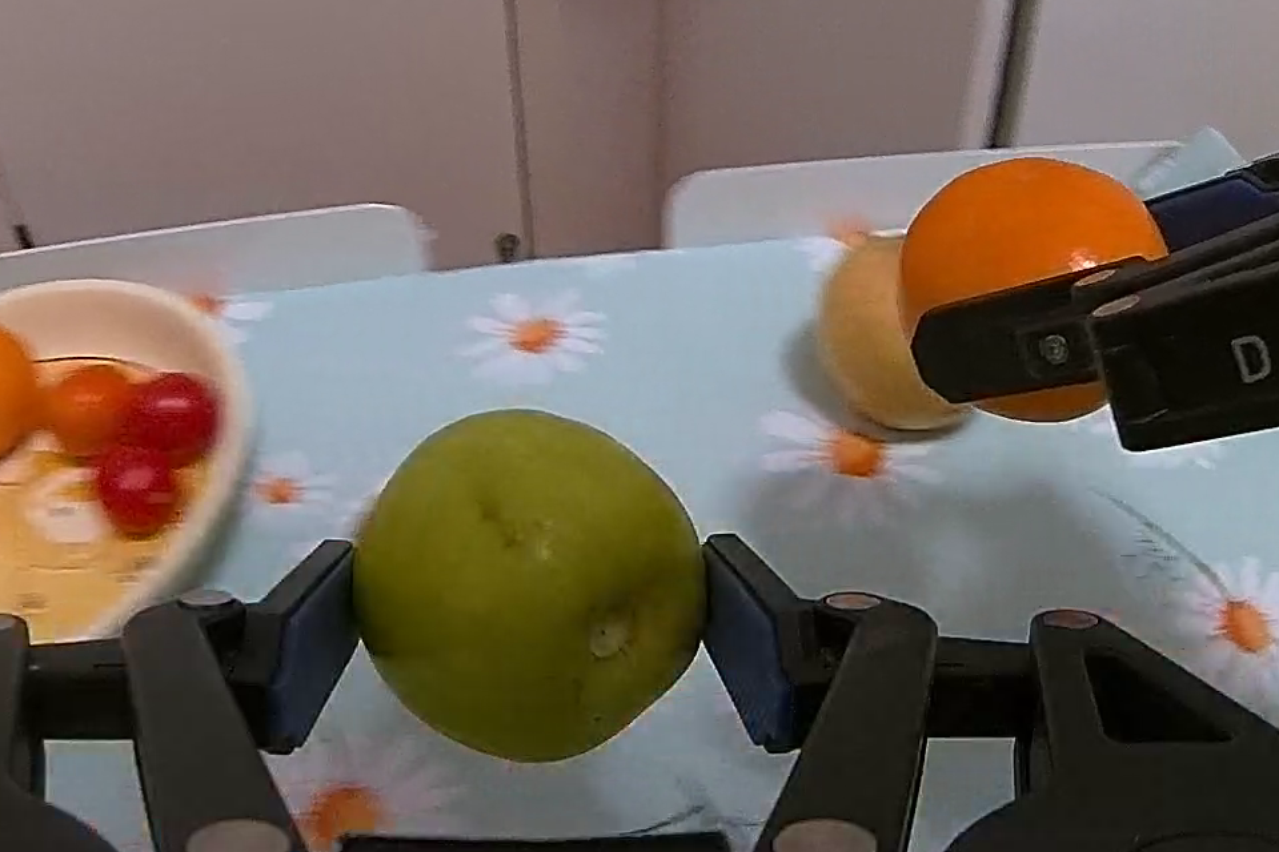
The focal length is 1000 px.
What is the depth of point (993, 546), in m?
0.296
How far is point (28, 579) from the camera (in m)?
0.299
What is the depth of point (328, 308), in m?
0.410
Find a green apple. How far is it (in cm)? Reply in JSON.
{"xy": [526, 569], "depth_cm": 12.2}
